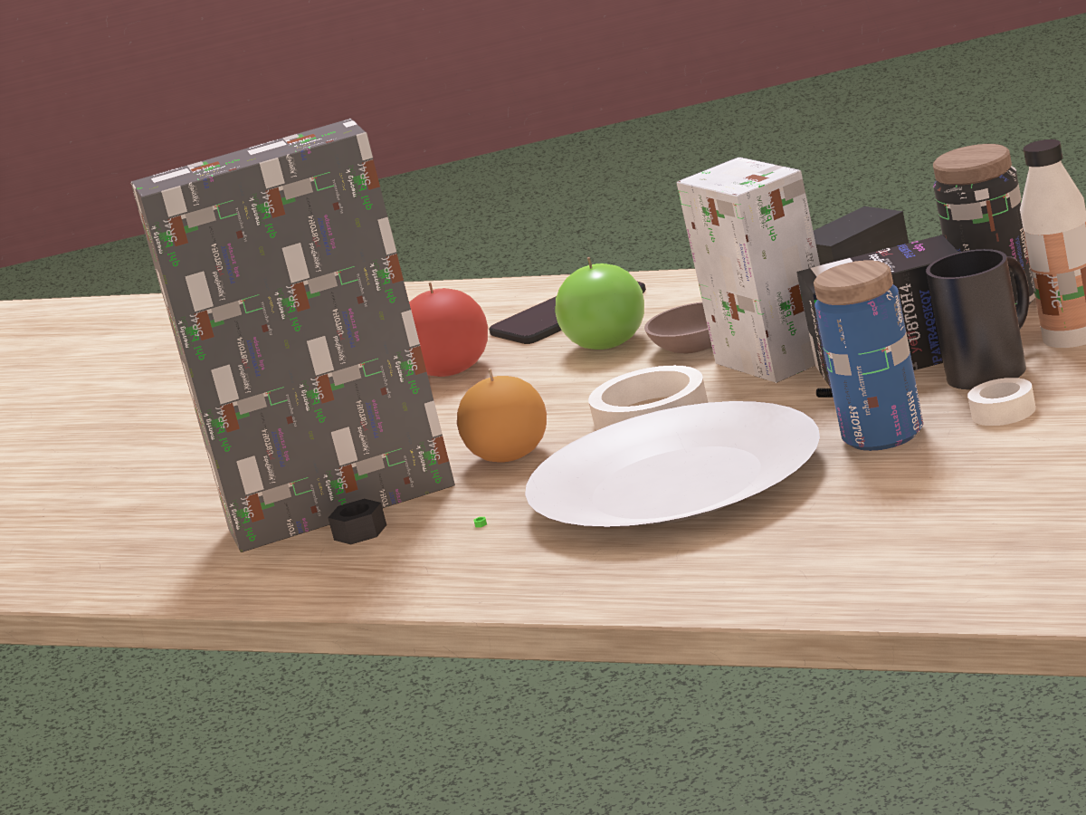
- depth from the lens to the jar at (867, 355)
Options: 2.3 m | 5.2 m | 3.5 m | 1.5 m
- 2.3 m
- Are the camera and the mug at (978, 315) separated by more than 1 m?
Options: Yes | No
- Yes
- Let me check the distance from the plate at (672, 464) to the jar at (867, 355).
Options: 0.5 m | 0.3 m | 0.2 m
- 0.2 m
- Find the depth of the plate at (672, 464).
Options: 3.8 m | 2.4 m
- 2.4 m
